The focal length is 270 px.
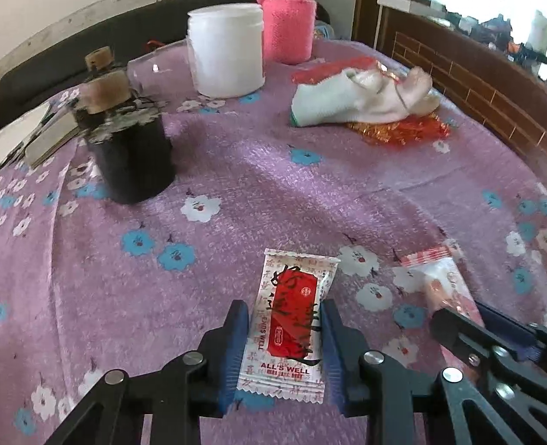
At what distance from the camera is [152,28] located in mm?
893

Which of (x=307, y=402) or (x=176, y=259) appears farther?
(x=176, y=259)

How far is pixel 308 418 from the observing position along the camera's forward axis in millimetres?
98

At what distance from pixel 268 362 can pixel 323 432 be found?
4.5 cm

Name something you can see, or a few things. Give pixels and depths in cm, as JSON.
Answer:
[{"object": "dark corked bottle", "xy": [130, 148], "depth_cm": 15.1}, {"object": "white cloth", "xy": [356, 97], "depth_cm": 19.5}, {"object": "bench", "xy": [252, 195], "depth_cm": 17.6}, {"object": "pink-sleeved flask", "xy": [288, 27], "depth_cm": 29.5}, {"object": "red-and-white packet", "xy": [286, 321], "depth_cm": 11.4}, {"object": "white plastic jar", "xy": [225, 50], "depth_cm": 22.9}]

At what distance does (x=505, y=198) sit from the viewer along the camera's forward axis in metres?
0.179

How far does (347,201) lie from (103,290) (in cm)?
16.2

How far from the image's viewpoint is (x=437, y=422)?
0.158 feet

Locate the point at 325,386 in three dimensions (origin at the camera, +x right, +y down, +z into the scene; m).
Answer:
(0.023, 0.073, 0.101)

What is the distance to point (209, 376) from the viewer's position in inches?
2.71

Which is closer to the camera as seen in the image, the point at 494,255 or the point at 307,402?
the point at 307,402

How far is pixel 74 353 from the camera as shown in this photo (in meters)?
0.111

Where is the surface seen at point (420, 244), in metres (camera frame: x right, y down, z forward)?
(0.089, 0.012, 0.146)

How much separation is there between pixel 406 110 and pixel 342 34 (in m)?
1.424

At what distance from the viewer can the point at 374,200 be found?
6.33 inches

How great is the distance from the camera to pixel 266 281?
0.420 ft

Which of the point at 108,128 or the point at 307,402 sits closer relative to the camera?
the point at 307,402

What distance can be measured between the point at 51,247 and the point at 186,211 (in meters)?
0.117
